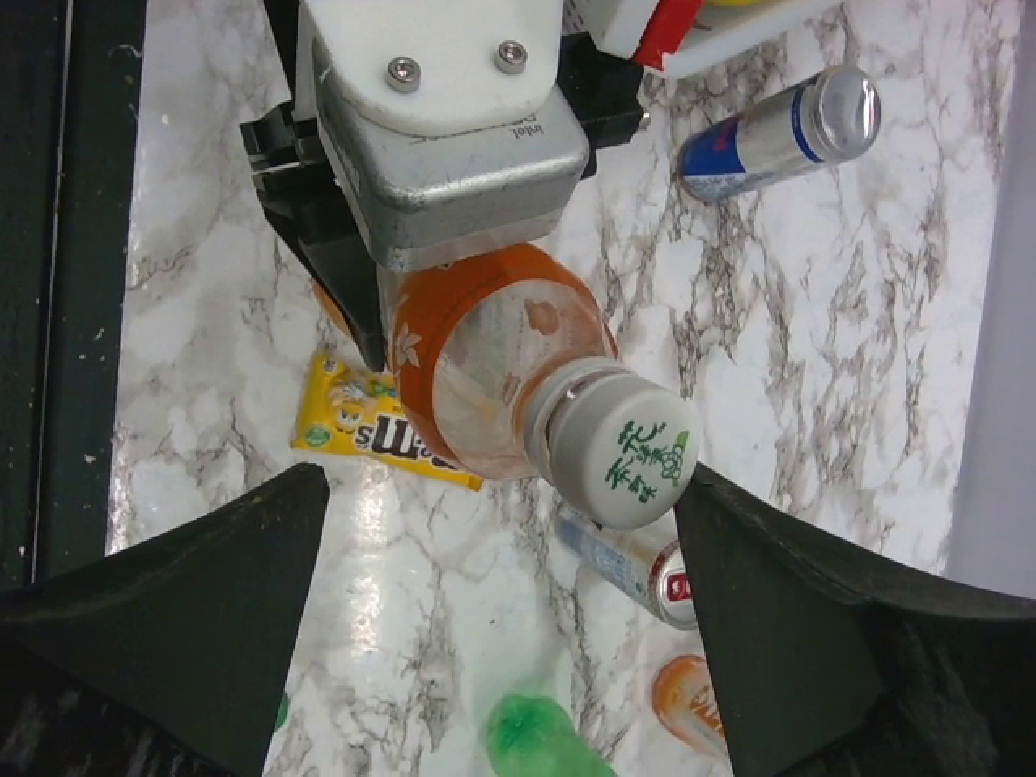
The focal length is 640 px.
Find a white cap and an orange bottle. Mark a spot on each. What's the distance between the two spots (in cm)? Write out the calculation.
White cap: pixel (617, 457), depth ≈ 11.9 cm
Orange bottle: pixel (515, 389), depth ≈ 13.9 cm
Offset in the image plane ≈ 2.3 cm
Depth offset = 13.9 - 11.9 = 2.0 cm
Straight-line distance = √(offset in the image plane² + depth offset²) = √(2.3² + 2.0²) = 3.0 cm
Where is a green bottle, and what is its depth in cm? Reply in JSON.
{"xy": [534, 740], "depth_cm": 41.3}
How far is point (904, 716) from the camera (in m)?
0.061
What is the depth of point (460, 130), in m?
0.107
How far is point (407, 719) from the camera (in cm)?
43.2
